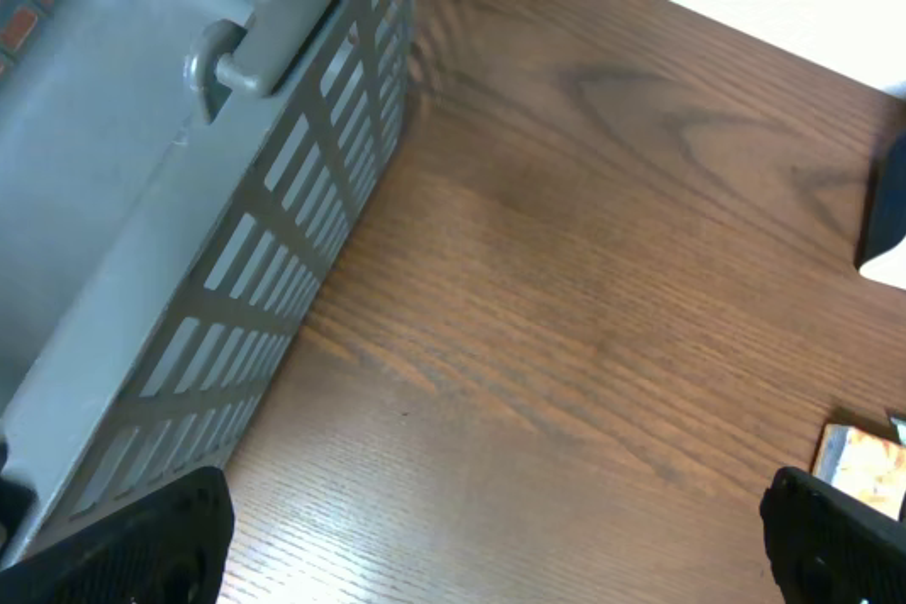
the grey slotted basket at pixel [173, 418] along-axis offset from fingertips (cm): 9
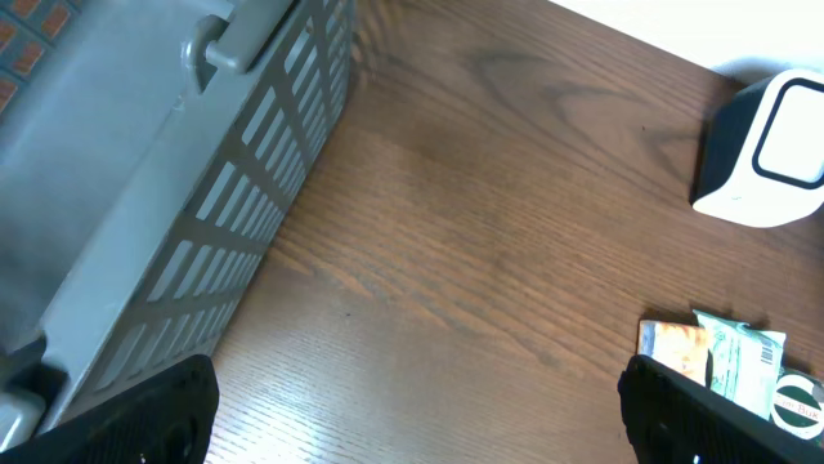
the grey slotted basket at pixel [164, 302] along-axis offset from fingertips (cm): 7
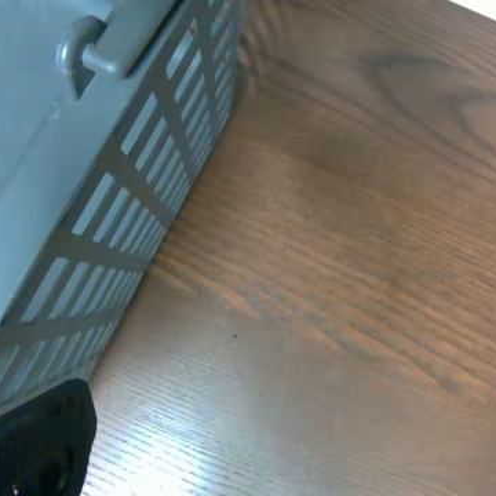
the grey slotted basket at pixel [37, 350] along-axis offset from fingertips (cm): 8
